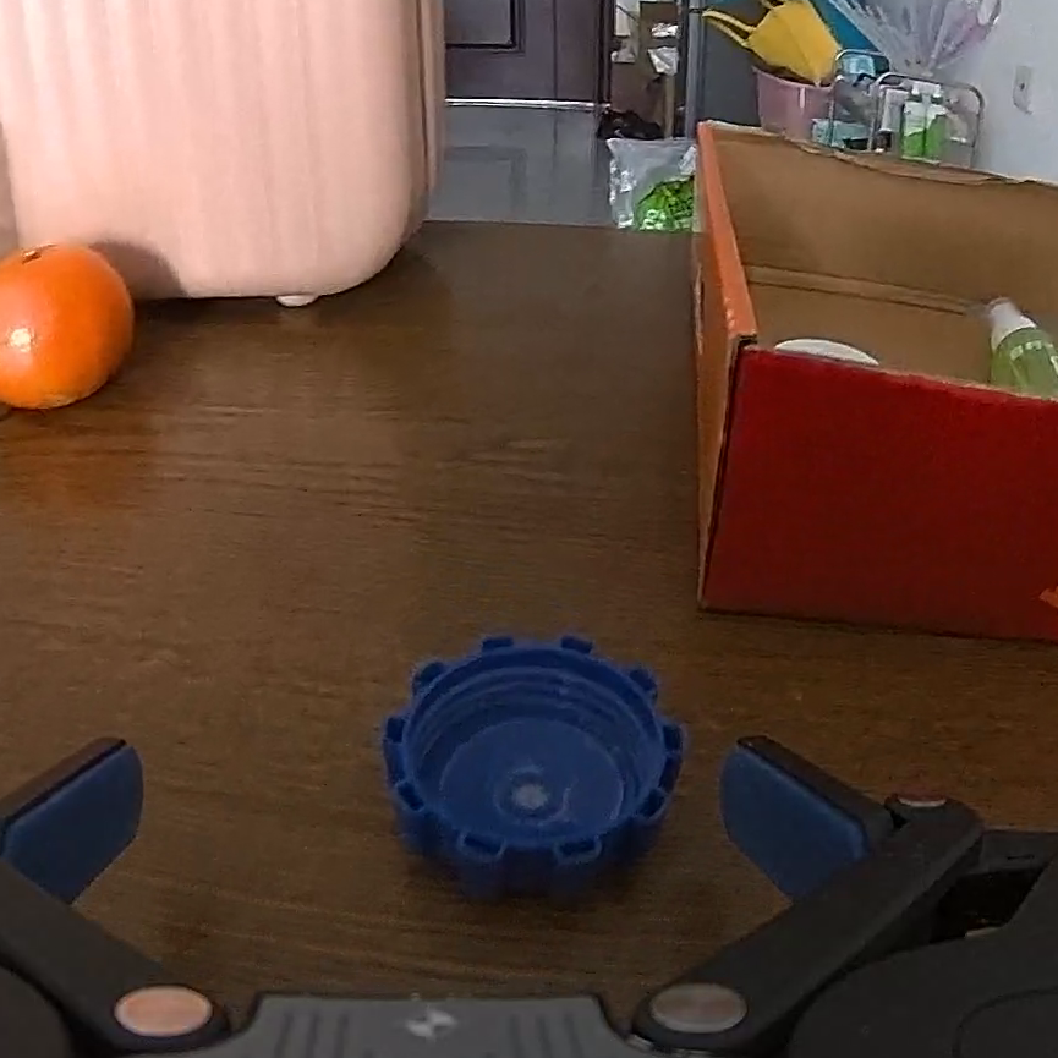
[request] Teleop here, how wide is the notched blue plastic cap so I can set the jaws (millimetres)?
[reply] about 51 millimetres
[request] Which is more close to camera, the notched blue plastic cap or the tabletop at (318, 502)?
[reply] the notched blue plastic cap
